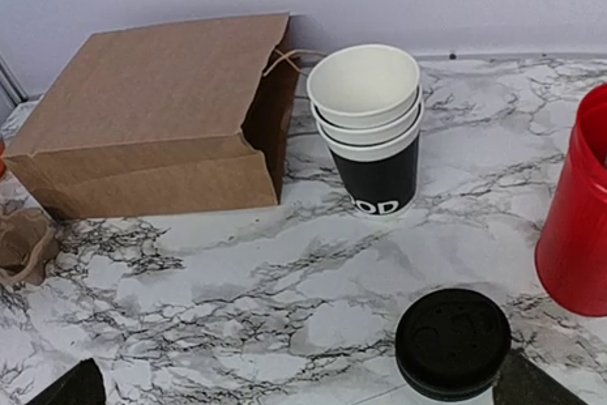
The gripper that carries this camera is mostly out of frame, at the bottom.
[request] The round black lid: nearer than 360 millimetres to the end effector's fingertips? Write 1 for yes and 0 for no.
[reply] 1
